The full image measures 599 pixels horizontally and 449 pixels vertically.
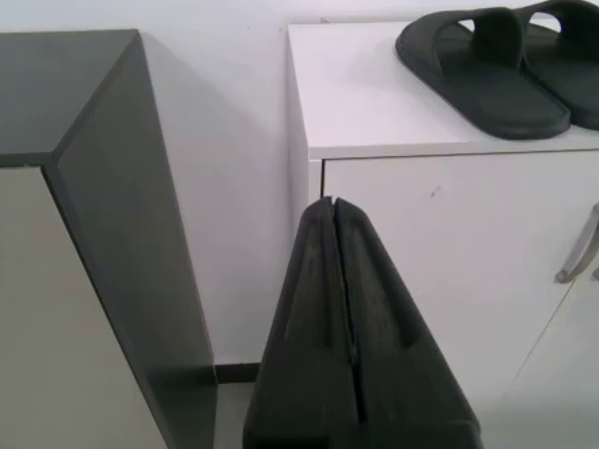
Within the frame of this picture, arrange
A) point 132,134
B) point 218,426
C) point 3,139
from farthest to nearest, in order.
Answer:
1. point 218,426
2. point 132,134
3. point 3,139

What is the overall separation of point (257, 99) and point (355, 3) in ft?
0.55

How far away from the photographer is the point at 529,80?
39.7 centimetres

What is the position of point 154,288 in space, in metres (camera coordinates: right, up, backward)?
(-0.179, -0.079, -0.543)

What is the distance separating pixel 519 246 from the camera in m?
0.40

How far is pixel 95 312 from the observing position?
413 millimetres

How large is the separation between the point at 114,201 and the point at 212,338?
482 mm

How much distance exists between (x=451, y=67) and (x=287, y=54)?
8.40 inches

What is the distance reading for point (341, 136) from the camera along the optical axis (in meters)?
0.34

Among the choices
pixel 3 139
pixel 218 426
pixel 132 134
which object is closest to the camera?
pixel 3 139

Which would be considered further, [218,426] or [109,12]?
[218,426]

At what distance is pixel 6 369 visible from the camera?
1.477 feet

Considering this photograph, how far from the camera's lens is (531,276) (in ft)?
1.41

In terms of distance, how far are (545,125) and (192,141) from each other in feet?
1.43

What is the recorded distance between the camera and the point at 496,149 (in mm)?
342

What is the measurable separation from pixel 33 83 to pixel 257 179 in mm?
314

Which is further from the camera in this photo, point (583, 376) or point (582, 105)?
point (583, 376)

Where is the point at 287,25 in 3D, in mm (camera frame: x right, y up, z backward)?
(-15, 239, -534)

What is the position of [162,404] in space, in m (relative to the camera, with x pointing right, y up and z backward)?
(-0.169, -0.223, -0.538)

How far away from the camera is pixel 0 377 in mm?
457

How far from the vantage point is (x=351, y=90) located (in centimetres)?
40.8

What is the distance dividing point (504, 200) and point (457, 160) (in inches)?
2.50

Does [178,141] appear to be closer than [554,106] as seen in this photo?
No
